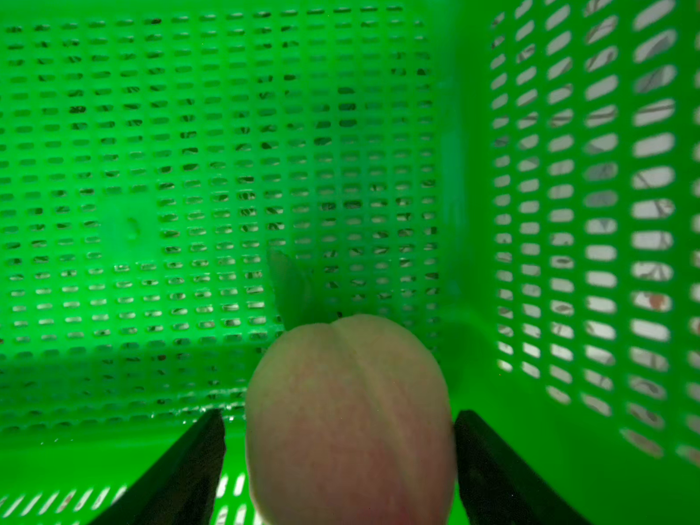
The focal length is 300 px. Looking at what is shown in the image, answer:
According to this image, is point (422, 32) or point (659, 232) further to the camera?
point (422, 32)

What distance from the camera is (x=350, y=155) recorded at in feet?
0.436

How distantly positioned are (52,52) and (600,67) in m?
0.205

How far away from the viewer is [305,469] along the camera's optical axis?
80 mm

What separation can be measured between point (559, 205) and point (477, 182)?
0.036 metres

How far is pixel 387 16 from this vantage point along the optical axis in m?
0.127

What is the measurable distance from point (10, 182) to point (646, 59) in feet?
0.755

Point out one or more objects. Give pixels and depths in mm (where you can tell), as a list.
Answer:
- peach (350,420)
- green basket (620,228): 86 mm

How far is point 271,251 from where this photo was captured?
0.133 metres

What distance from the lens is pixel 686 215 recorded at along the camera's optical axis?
0.239ft

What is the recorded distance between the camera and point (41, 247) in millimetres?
129

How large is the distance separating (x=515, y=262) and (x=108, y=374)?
184 mm

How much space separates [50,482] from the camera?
12.7 cm

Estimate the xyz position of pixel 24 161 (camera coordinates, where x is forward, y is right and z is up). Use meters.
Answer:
(0.126, -0.143, 0.041)

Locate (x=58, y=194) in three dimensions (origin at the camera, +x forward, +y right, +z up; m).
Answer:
(0.129, -0.130, 0.028)

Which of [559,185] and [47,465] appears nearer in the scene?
[559,185]

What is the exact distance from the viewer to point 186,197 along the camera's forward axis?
13.0 centimetres

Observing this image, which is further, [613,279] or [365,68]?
[365,68]
